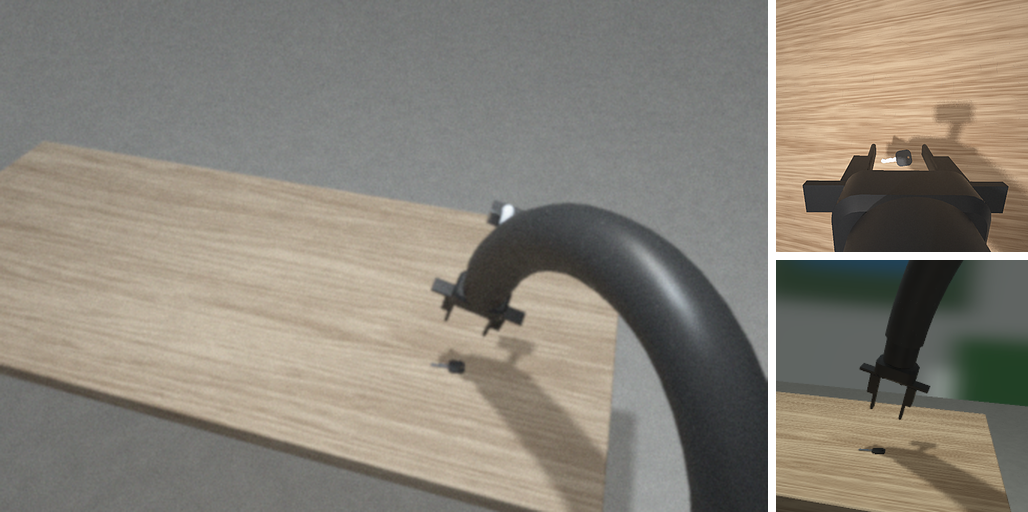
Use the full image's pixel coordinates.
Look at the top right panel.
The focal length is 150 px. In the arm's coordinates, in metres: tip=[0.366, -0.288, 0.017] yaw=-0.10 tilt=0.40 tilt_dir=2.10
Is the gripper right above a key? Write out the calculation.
Key: pixel (900, 158)
Spot straight below the gripper: (907, 146)
Gap right in the picture ~ -0.010 m
Gap up in the picture ~ -0.020 m
Picture right, in the arm's axes = (cos(yaw), sin(yaw)) = (cos(-0.10), sin(-0.10)) = (0.995, -0.100)
Picture up, in the arm's axes = (-sin(yaw), cos(yaw)) = (0.100, 0.995)
Move = gap right * picture right + gap up * picture up = -0.010 * (0.995, -0.100) + (-0.020) * (0.100, 0.995) = (-0.012, -0.019) m
Target = tip + move = (0.366, -0.288) + (-0.012, -0.019) = (0.354, -0.307) m
Distance to move = sqrt((-0.012)**2 + (-0.019)**2) = 0.022 m
Lined up (within 0.02 m)? 0.022 >= 0.02, so no
